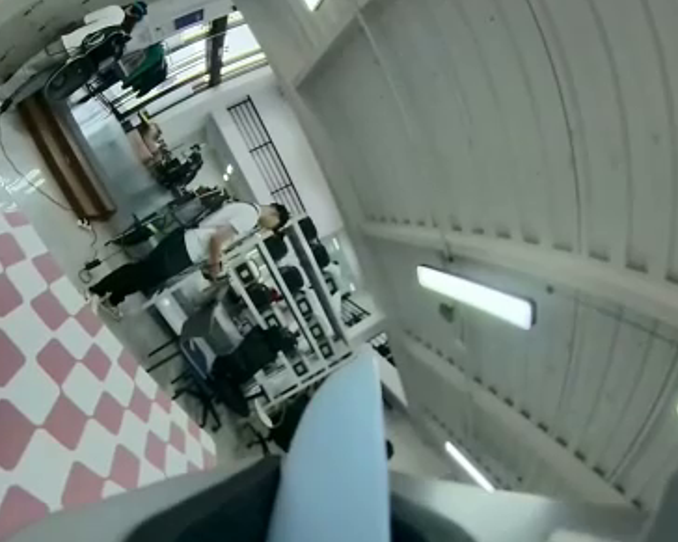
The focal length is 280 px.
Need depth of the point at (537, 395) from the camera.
2.39 metres.
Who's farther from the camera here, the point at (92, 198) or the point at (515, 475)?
The point at (515, 475).
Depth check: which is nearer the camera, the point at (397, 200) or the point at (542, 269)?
The point at (542, 269).
